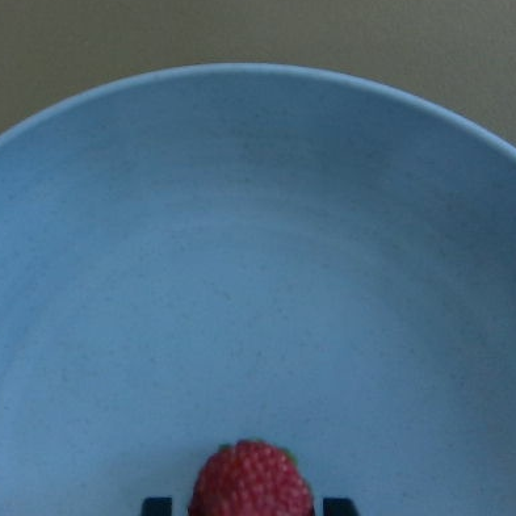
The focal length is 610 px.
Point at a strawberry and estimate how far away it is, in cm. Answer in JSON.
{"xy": [252, 481], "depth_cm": 13.9}
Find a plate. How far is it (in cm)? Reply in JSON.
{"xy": [206, 281], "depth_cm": 17.3}
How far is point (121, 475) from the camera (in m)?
0.173
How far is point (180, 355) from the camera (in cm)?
17.3
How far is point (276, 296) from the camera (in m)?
0.170
